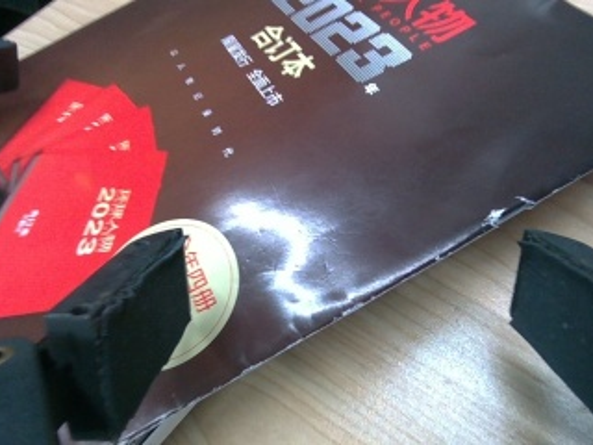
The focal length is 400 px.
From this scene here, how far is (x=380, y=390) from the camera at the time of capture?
11.8 centimetres

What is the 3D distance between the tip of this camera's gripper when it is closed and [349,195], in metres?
0.014

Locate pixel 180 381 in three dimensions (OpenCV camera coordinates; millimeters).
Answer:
(-26, 35, 90)

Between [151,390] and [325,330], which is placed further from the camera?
[325,330]

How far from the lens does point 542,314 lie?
7.9 centimetres

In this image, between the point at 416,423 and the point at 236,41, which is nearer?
the point at 416,423

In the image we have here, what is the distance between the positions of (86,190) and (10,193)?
0.037 m

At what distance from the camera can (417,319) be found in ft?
0.413

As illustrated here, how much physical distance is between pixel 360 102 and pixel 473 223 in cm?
6.4

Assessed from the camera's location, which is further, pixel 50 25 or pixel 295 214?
pixel 50 25

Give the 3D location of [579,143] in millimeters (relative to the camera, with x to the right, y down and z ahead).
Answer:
(71, -20, 98)

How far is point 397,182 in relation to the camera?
10.6cm

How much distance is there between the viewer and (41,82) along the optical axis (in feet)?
0.659

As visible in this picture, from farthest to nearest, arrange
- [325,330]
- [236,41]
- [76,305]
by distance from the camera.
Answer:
[236,41]
[325,330]
[76,305]

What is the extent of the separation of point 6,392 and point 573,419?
12.3 cm

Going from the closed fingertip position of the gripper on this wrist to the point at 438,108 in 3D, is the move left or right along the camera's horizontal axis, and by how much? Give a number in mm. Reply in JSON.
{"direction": "right", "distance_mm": 29}

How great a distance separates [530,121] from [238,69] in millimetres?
113

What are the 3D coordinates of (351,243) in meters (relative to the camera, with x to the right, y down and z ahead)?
(0.014, 0.005, 0.099)

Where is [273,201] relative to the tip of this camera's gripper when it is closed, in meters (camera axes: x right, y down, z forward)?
(-0.021, -0.013, 0.012)

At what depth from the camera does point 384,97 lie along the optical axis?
139 millimetres

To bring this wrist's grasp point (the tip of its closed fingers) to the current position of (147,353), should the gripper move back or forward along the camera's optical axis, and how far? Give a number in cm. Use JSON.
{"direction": "back", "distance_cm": 3.8}

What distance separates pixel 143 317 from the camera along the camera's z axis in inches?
2.82

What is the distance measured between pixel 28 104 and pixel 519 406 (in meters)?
0.231

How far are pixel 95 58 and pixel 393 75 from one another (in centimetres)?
14.8

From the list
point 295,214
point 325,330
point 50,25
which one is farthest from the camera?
point 50,25

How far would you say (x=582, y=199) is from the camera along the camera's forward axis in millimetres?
129

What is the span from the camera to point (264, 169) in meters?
0.130
